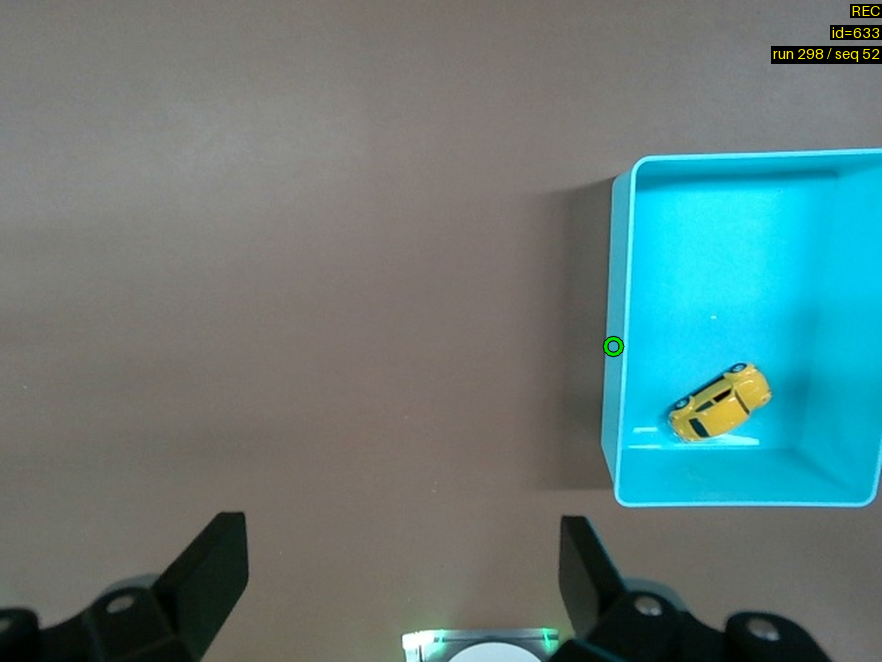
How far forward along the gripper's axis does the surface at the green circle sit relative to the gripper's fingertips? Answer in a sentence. I'd say 35.9 cm.
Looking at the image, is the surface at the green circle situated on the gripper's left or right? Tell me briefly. My answer: right.
